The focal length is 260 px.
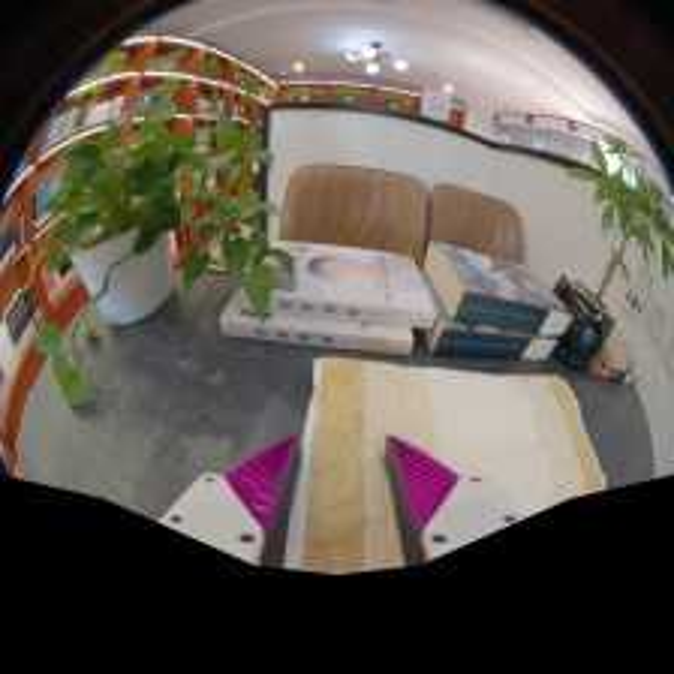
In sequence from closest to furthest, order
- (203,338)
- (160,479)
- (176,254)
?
(160,479) < (203,338) < (176,254)

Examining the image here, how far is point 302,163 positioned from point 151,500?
1303 millimetres

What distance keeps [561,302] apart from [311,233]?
0.643m

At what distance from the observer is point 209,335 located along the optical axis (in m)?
0.283

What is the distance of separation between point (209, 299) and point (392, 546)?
35.6 centimetres

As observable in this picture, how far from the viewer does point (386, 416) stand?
21.4 centimetres

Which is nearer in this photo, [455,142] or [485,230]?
[485,230]

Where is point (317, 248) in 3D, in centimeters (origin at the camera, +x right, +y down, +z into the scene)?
(-2.9, -12.5, 36.1)

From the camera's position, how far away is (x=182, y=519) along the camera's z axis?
63 mm

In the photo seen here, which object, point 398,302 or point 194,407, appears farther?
point 398,302

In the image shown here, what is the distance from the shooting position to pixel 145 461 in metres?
0.159

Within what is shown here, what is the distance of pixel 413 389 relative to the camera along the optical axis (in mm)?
238

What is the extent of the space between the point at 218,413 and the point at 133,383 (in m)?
0.115

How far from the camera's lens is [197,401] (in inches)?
8.49

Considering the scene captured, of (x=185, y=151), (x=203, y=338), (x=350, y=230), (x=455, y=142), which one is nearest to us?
(x=185, y=151)

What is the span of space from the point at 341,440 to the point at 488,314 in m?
0.205

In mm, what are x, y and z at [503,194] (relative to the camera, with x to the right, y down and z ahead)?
(778, -664, 905)

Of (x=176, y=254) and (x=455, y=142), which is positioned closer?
(x=455, y=142)

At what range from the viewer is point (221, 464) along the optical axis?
0.573ft

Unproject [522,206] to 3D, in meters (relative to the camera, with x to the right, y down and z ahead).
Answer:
(0.781, -0.551, 0.798)

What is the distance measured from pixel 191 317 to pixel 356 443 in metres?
0.257

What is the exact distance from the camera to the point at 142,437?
0.174 meters

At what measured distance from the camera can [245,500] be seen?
0.274ft
